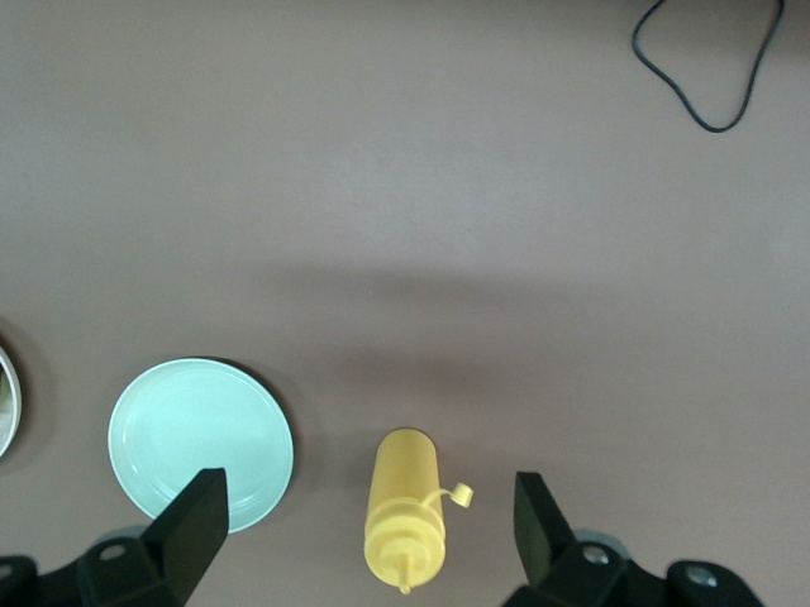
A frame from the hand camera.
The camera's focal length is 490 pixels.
Q: How much farther forward along the tool axis is the yellow squeeze bottle than the fingertips? (in meters)
A: 0.181 m.
Q: Lateral offset direction of the mint green plate located at (193, 414) relative to the TCP: left or right?
A: Left.
Q: What advance is still needed to bring the fingertips level with the mint green plate located at (193, 414)? (in meters)
A: 0.353 m.
